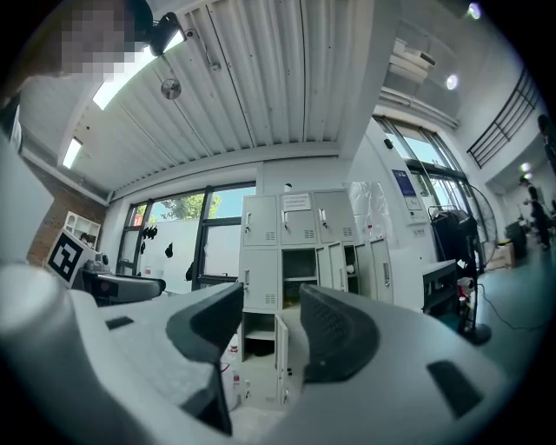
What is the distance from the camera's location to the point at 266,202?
1.080 m

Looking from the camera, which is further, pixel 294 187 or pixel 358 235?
pixel 294 187

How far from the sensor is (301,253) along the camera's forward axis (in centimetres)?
125.0

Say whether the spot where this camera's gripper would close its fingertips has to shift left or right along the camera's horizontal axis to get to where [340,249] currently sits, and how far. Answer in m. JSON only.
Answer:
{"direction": "right", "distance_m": 0.387}

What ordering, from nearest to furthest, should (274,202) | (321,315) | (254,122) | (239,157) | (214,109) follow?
(321,315), (274,202), (214,109), (254,122), (239,157)

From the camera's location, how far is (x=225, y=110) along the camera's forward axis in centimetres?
122.3

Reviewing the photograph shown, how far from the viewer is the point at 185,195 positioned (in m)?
2.231

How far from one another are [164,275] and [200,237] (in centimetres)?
98.4

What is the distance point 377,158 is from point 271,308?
2.414 meters

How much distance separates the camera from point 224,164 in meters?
1.829

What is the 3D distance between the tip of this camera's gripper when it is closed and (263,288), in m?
0.852

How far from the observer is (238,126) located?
1.451 m

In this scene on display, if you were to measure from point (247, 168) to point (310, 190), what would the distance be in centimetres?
113.8

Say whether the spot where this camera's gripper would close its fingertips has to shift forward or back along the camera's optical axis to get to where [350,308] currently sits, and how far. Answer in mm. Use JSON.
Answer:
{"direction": "back", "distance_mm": 52}

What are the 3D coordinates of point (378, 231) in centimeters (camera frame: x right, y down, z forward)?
(84.0, 7.0, 86.9)

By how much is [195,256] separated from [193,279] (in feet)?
1.051

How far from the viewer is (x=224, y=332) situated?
0.068m

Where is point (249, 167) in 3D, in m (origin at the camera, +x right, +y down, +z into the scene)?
(-0.318, -0.802, 1.806)

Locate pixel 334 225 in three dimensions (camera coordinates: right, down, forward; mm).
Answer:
(475, 22, 931)

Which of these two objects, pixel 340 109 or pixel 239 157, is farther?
pixel 239 157

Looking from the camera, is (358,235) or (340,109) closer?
(358,235)

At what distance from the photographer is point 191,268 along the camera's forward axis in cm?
168.5

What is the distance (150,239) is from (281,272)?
2.703 metres

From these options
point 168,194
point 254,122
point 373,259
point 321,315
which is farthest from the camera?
point 168,194

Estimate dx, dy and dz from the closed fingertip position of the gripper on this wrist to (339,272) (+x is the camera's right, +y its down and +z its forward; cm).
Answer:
(38.4, 22.5, 55.4)

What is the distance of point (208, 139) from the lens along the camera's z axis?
1585mm

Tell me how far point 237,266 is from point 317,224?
1194 millimetres
